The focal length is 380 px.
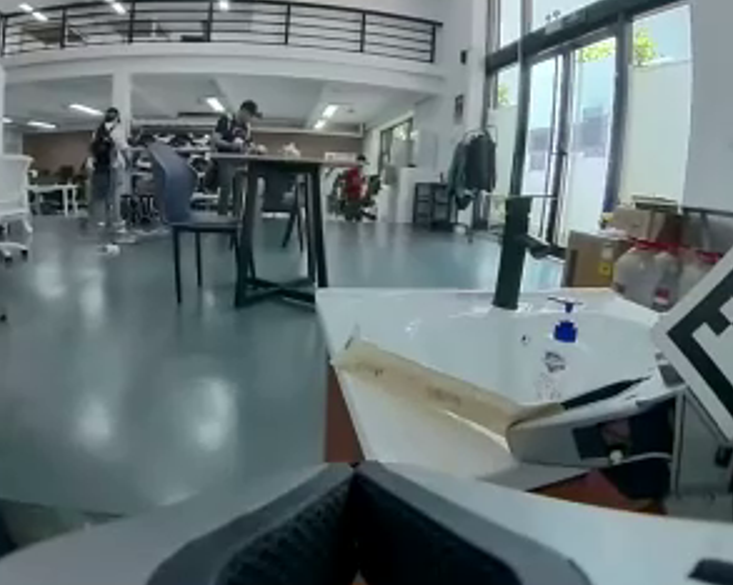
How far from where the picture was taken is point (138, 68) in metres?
4.37

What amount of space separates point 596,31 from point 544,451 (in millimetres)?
4411

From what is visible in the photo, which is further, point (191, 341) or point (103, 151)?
point (103, 151)

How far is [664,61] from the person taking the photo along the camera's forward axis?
7.892ft

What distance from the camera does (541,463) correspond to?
22.2 cm

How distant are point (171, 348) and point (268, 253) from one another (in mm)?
1848

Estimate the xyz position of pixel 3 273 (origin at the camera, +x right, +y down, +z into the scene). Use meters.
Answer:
(-2.613, -0.102, 2.059)

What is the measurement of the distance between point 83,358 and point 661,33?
4495mm

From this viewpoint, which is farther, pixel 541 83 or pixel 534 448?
pixel 541 83

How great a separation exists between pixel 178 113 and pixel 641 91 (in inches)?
246.99

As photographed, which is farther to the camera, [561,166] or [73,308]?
[561,166]

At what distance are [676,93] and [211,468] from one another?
3867 millimetres

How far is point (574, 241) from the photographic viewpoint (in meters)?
2.46

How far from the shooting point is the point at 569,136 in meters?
3.65

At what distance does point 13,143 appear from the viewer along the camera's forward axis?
15.278 ft

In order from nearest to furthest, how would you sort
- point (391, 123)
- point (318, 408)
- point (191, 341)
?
point (318, 408)
point (191, 341)
point (391, 123)

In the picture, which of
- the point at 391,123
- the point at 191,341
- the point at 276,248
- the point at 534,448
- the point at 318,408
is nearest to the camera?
the point at 534,448

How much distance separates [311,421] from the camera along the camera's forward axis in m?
1.10

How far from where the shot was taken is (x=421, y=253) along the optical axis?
12.259 feet

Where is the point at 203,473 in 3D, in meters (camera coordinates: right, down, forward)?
(-0.392, 0.450, 0.835)

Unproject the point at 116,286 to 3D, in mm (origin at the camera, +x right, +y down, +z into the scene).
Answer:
(-1534, -25, 2049)

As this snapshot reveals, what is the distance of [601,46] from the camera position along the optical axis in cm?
300.2

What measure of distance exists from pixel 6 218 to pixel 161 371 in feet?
8.04
